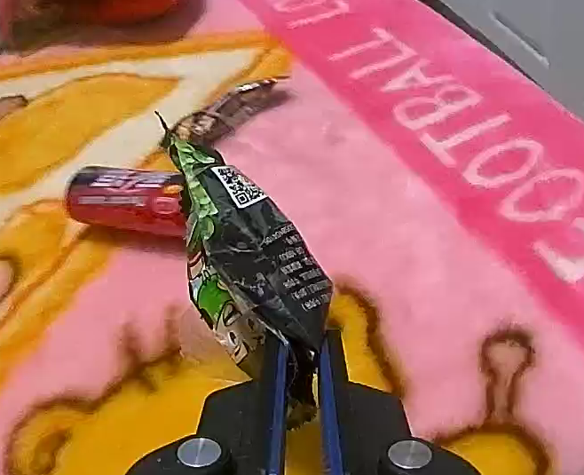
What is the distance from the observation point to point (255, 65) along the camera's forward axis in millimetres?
358

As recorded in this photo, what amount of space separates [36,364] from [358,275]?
0.14m

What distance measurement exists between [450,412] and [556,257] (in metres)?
0.08

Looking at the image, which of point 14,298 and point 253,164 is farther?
point 253,164

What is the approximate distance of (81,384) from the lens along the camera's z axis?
20.8 centimetres

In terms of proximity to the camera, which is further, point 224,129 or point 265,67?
point 265,67

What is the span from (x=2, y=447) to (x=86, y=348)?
0.06 metres

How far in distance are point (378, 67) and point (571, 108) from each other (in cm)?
80.7

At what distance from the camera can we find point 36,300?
0.802 feet

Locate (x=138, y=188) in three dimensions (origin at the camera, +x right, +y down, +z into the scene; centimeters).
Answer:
(-7.1, -2.2, 24.3)

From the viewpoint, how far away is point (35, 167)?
0.32 metres

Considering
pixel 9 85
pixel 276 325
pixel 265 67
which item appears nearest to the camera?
pixel 276 325

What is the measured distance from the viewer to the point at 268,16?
41.1 cm

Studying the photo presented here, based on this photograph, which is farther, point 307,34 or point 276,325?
point 307,34

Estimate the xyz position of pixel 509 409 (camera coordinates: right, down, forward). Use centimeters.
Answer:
(7.4, 5.9, 16.9)

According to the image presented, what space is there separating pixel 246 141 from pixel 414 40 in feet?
0.47

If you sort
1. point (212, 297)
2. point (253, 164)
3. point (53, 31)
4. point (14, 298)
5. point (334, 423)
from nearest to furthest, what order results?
point (334, 423) < point (212, 297) < point (14, 298) < point (253, 164) < point (53, 31)

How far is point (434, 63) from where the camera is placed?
1.065 feet

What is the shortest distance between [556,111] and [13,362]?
12.03 inches

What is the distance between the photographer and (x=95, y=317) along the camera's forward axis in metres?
0.23

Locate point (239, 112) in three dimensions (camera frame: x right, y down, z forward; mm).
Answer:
(-31, -72, 310)

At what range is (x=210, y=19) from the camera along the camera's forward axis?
0.43m

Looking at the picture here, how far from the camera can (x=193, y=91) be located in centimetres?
34.7
